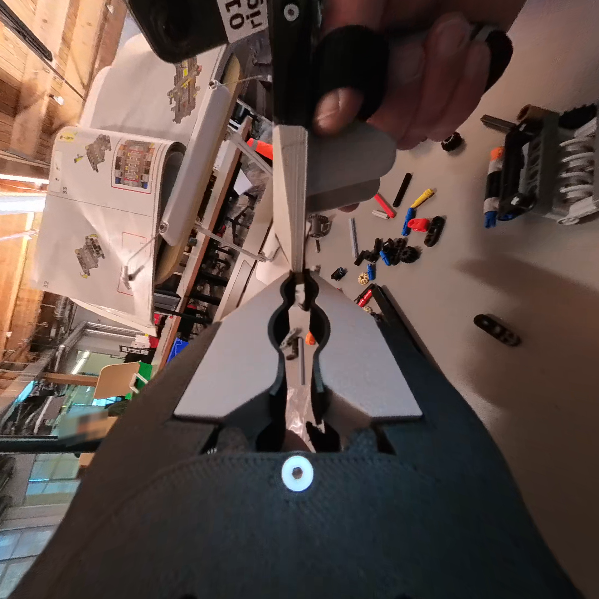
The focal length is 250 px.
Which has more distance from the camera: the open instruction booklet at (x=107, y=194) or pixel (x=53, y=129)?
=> Pixel (x=53, y=129).
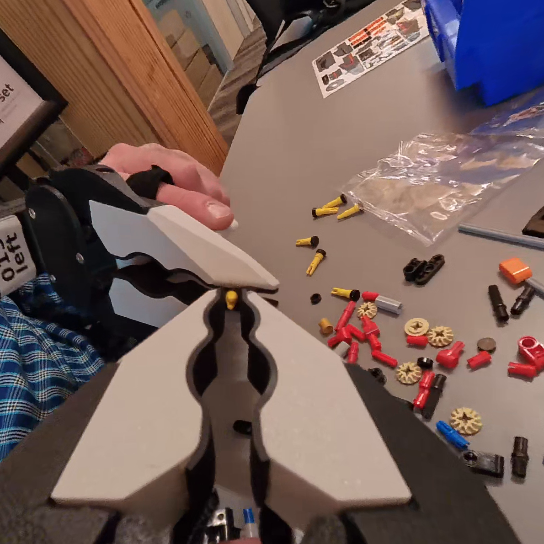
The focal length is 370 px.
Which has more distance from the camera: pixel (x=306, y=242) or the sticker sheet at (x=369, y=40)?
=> The sticker sheet at (x=369, y=40).
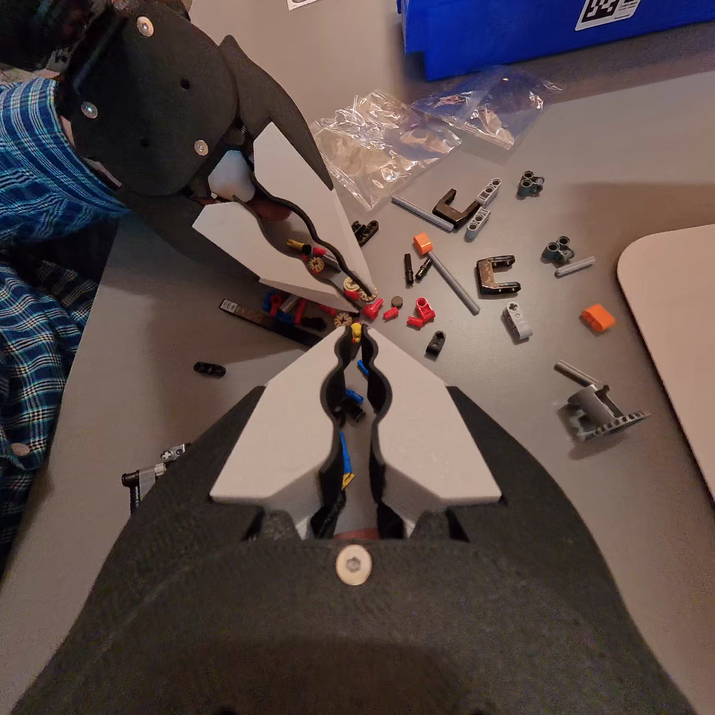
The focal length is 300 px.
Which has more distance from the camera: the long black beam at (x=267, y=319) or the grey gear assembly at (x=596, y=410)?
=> The long black beam.
